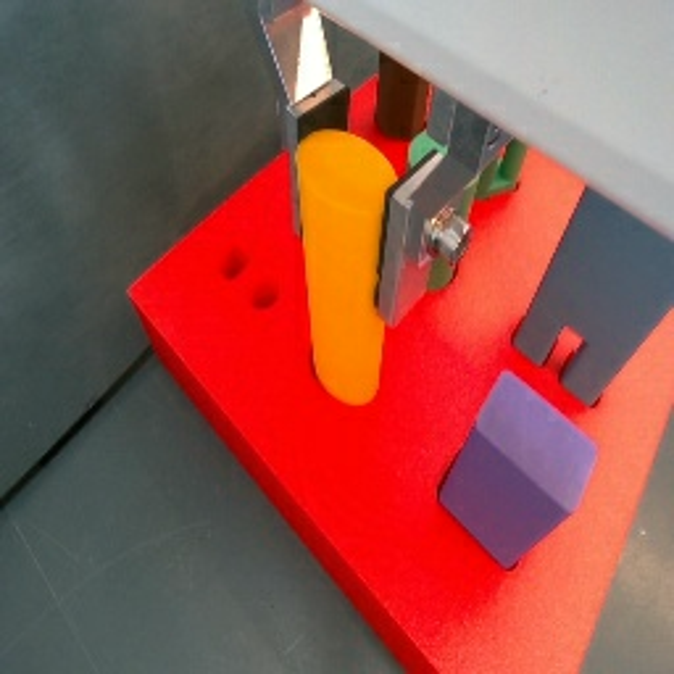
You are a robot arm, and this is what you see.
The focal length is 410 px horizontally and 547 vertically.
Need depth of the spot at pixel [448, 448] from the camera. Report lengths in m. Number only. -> 0.177
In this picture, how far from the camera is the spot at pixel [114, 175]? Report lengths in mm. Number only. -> 238
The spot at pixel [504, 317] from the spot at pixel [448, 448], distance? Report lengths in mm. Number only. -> 65
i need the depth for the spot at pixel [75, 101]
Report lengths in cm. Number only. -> 22.5
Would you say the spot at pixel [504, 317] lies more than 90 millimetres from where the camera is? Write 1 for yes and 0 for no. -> 1
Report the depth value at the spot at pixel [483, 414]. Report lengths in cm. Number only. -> 12.7
